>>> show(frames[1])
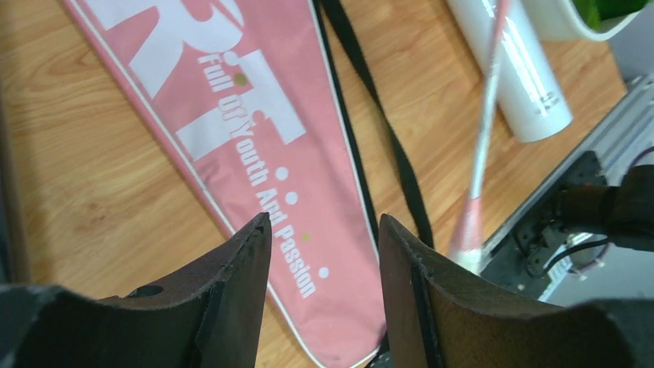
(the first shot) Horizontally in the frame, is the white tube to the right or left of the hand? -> right
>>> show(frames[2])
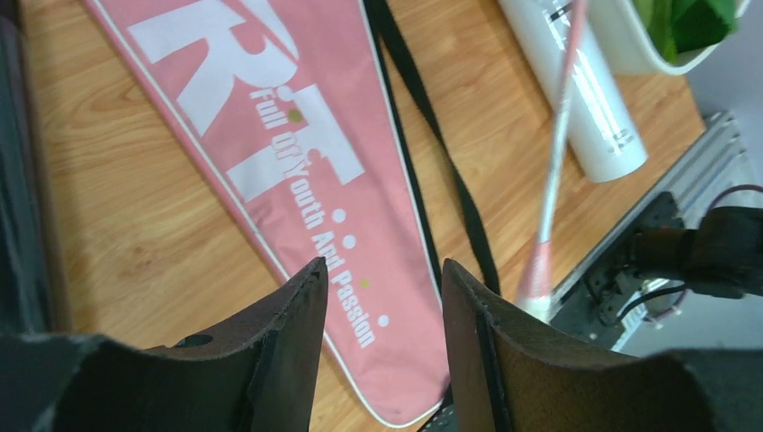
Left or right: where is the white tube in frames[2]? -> right
